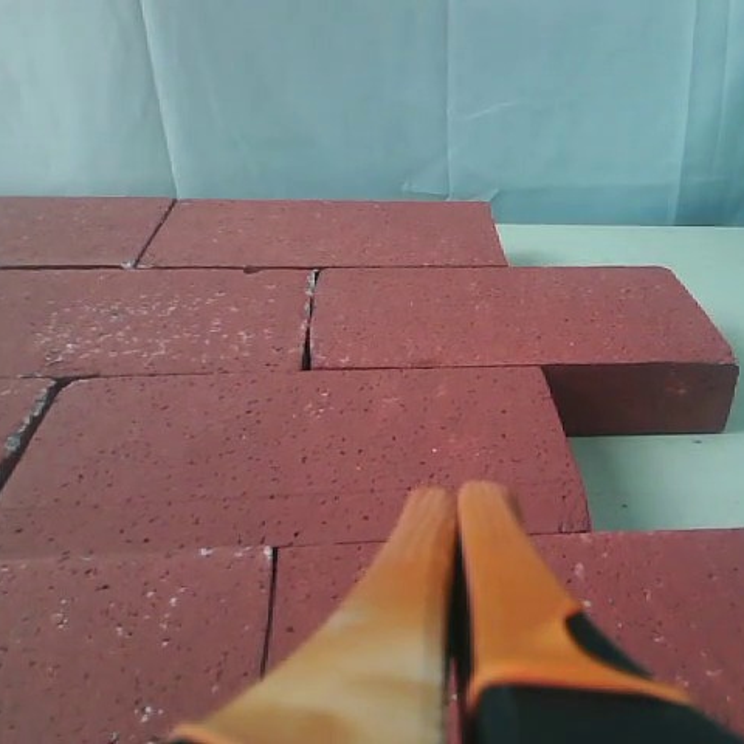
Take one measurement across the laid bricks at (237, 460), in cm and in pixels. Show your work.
True span ≈ 23.7 cm
Edges: (15, 470), (568, 447)
Span in the image = √((568 - 15)² + (470 - 447)²) = 553 px
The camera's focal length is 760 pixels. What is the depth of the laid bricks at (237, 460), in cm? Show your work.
Depth = focal length × true span / span in the image = 760 × 23.7 / 553 = 32.6 cm
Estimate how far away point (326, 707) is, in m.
0.062
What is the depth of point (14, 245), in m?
0.498
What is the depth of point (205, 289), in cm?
46.0
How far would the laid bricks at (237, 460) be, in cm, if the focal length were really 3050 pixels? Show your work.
Depth = focal length × true span / span in the image = 3050 × 23.7 / 553 = 130.7 cm
